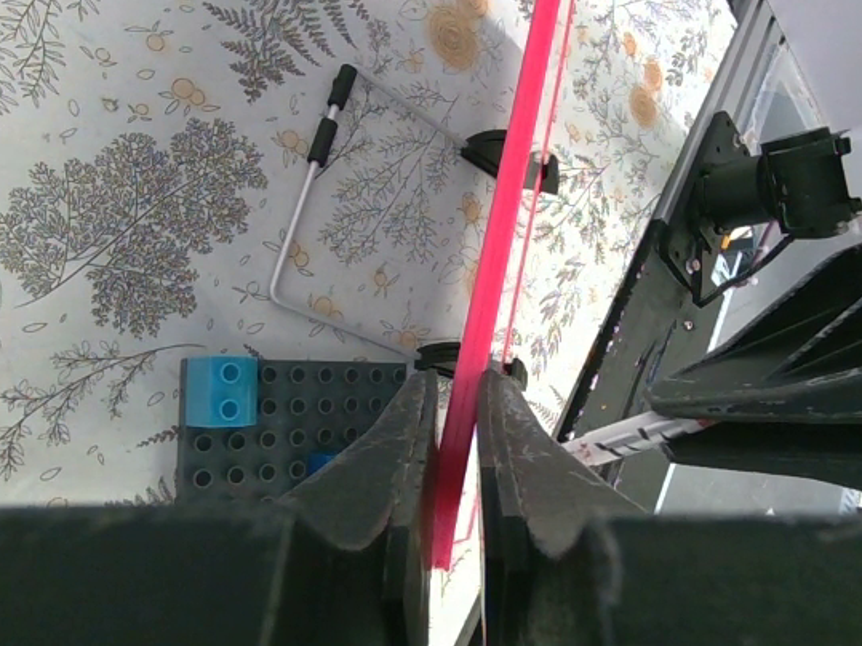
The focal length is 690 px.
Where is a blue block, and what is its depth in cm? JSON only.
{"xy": [219, 390], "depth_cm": 31.4}
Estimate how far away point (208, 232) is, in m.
0.344
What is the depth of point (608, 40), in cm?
58.9
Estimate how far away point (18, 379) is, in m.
0.285
